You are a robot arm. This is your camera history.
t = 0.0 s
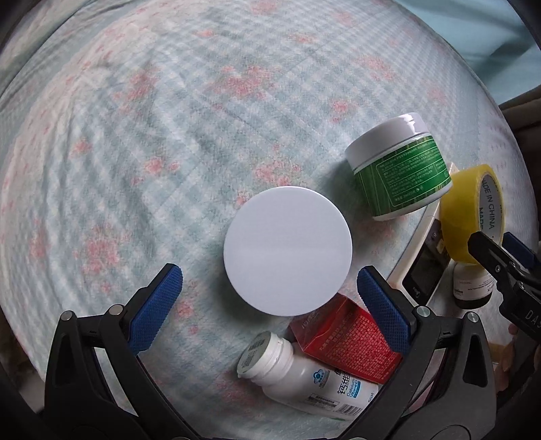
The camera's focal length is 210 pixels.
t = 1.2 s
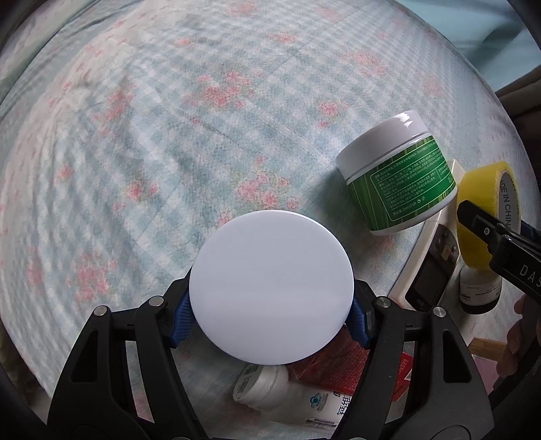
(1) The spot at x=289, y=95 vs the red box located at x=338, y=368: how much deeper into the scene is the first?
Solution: 6.5 cm
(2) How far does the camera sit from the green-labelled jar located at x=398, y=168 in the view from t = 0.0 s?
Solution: 10.3 cm
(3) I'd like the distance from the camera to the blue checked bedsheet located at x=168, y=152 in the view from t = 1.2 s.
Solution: 13.4 cm
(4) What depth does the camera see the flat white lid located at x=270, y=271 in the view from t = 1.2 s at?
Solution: 7.8 cm
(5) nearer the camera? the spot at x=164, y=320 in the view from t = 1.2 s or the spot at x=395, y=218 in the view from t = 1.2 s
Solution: the spot at x=164, y=320 in the view from t = 1.2 s
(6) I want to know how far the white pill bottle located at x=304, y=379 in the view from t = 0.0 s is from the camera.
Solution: 9.2 cm
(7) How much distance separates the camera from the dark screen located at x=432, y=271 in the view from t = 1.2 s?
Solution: 12.5 cm
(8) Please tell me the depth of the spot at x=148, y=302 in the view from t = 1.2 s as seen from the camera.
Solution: 7.0 cm
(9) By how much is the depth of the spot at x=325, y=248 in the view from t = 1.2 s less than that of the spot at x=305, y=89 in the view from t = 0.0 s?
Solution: 8.0 cm
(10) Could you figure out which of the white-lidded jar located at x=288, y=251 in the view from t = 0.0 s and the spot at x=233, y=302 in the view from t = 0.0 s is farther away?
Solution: the spot at x=233, y=302 in the view from t = 0.0 s
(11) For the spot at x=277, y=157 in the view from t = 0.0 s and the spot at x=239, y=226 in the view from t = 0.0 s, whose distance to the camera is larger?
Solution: the spot at x=277, y=157 in the view from t = 0.0 s
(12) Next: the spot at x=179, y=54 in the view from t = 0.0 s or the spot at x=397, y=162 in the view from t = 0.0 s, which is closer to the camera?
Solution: the spot at x=397, y=162 in the view from t = 0.0 s
